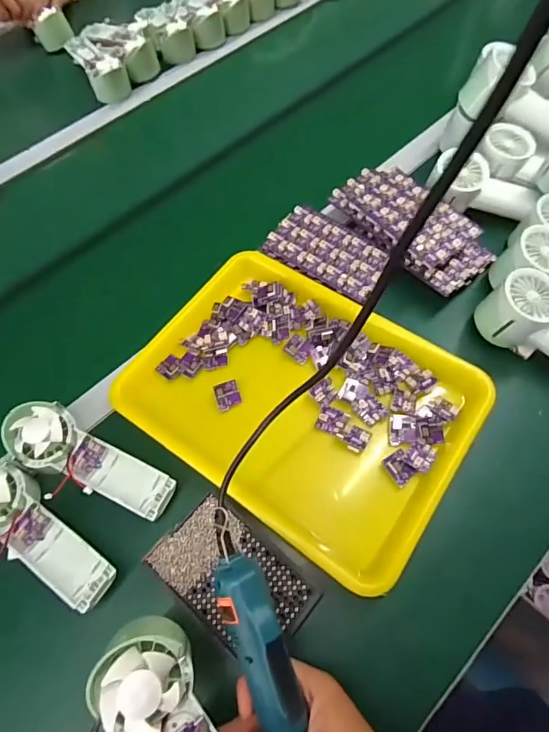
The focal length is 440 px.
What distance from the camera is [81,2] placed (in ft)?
3.275

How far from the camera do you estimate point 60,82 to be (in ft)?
3.937

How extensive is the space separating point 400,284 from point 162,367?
0.967 ft

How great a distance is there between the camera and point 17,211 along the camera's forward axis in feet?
2.320

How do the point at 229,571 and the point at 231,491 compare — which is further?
the point at 231,491

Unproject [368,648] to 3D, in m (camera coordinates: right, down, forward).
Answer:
(0.085, 0.255, 0.397)

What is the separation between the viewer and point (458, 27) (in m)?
0.860

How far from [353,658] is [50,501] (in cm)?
30.7

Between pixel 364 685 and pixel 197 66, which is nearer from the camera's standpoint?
pixel 364 685

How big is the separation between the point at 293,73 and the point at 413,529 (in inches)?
37.90

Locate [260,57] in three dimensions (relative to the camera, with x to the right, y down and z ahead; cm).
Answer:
(-2.9, -62.8, 89.6)

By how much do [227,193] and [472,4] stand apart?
0.659 m

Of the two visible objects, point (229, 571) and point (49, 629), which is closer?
point (229, 571)

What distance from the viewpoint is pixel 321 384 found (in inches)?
18.44

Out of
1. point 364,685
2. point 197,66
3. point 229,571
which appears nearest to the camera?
point 229,571

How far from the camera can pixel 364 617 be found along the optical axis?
41.6 centimetres

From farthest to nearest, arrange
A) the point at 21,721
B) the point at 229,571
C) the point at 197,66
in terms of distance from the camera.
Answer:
1. the point at 197,66
2. the point at 21,721
3. the point at 229,571

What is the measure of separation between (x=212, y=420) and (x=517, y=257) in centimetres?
37.5

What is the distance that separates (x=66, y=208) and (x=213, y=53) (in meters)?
0.392

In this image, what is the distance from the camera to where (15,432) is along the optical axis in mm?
432

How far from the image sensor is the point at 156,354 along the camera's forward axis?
1.630ft

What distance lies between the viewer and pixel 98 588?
1.221 ft

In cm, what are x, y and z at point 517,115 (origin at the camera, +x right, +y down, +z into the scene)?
(30.2, -31.2, 55.5)
